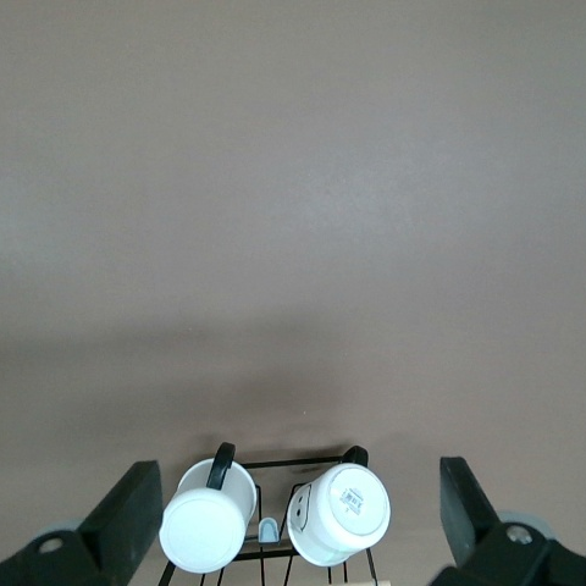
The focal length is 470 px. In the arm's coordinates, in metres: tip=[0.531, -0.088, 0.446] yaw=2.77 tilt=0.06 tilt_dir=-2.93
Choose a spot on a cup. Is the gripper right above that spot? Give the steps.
Cup: at (209, 513)
Where the gripper would land: (302, 313)
Offset right in the picture ≈ -0.096 m
Offset up in the picture ≈ -0.178 m
Picture right, in the arm's axes = (cos(yaw), sin(yaw)) = (cos(2.77), sin(2.77)) = (-0.932, 0.363)
Picture up, in the arm's axes = (-sin(yaw), cos(yaw)) = (-0.363, -0.932)
Move = offset right × picture right + offset up × picture up = -0.096 × (-0.932, 0.363) + (-0.178) × (-0.363, -0.932) = (0.154, 0.131) m
New position = tip + move = (0.531, -0.088) + (0.154, 0.131) = (0.685, 0.043) m
Distance to move = √(0.154² + 0.131²) = 0.202 m
Lined up (within 0.02 m)? 0.202 ≥ 0.02, so no
